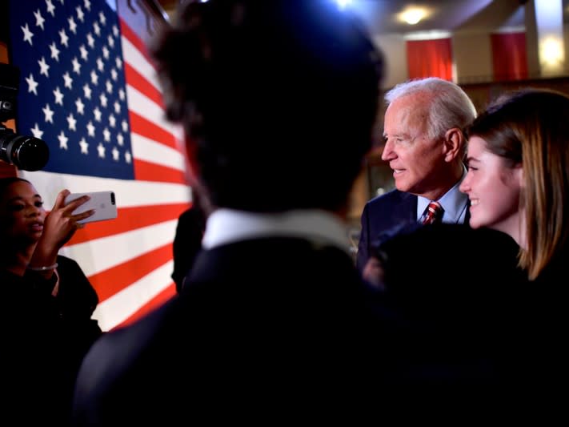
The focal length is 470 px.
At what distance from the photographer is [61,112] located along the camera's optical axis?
2.28 meters

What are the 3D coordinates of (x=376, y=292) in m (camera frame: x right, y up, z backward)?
(0.11, -0.09, -0.56)

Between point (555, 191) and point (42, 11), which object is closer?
point (555, 191)

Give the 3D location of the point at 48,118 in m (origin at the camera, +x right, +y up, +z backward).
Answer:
(-1.06, 0.42, -2.15)

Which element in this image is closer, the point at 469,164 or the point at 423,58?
the point at 469,164

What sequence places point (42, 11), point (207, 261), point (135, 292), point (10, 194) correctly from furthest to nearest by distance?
point (135, 292) → point (42, 11) → point (10, 194) → point (207, 261)

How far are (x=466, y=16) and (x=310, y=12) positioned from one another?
10.7 m

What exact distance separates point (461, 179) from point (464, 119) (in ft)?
0.80

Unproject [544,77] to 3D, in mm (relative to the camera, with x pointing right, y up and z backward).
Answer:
(5046, 2639, -9078)

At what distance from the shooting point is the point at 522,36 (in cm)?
1054

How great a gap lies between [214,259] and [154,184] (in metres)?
3.45

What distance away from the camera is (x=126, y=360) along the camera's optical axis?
45 cm

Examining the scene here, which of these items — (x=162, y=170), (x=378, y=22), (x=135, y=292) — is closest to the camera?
(x=135, y=292)

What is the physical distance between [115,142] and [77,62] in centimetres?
55

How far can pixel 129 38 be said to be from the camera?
11.3 ft

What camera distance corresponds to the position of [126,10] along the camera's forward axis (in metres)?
3.45

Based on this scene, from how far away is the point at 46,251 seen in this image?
5.19 ft

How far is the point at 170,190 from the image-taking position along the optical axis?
430cm

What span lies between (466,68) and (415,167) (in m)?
10.1

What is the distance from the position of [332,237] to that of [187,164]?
187 millimetres

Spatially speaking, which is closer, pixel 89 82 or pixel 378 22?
pixel 89 82

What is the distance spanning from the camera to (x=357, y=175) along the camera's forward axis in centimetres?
54

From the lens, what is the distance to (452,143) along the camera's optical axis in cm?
187
